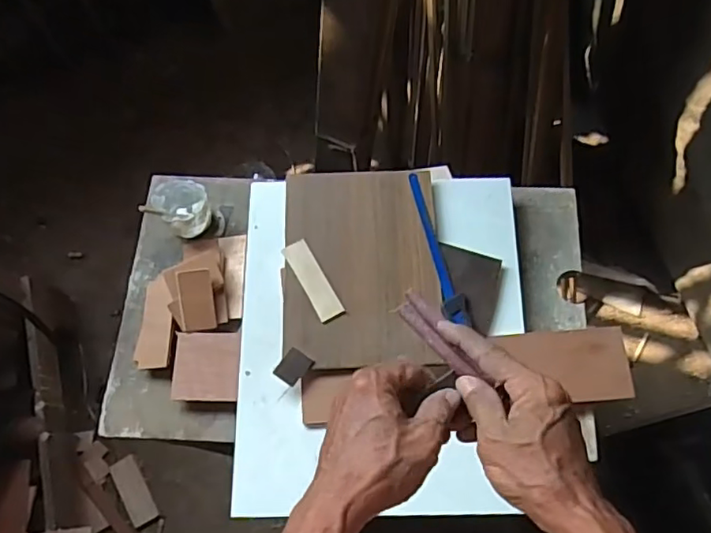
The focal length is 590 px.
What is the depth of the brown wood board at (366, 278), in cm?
71.8
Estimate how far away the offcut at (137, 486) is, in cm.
122.2
